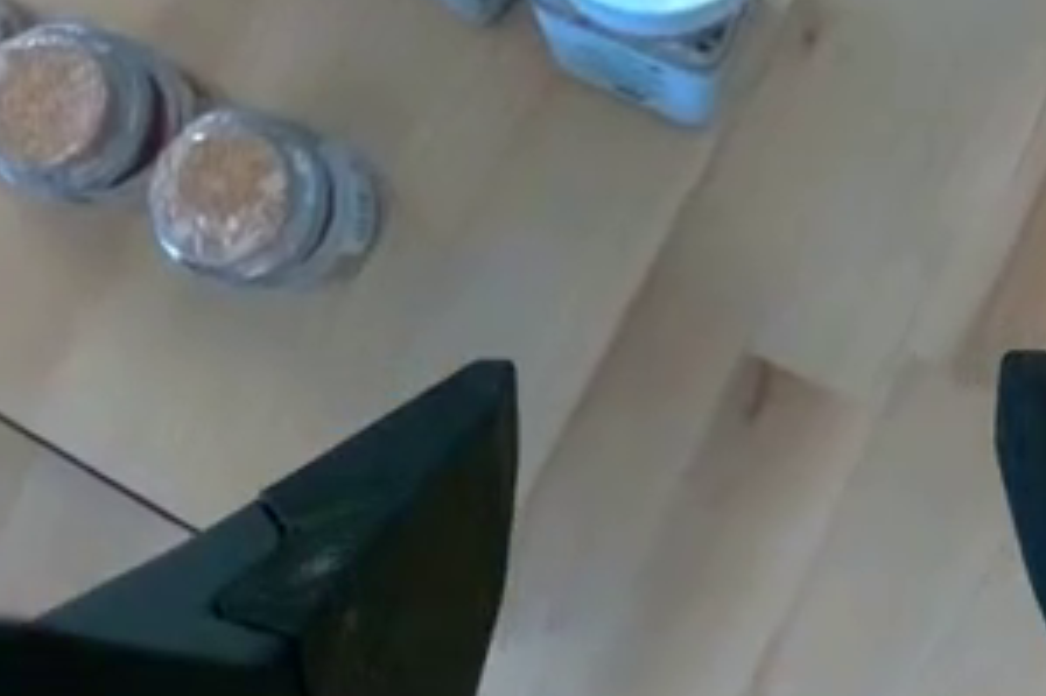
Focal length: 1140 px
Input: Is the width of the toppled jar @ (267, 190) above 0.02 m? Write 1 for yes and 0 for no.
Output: 1
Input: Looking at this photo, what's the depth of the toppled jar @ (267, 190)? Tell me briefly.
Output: 0.241 m or so.
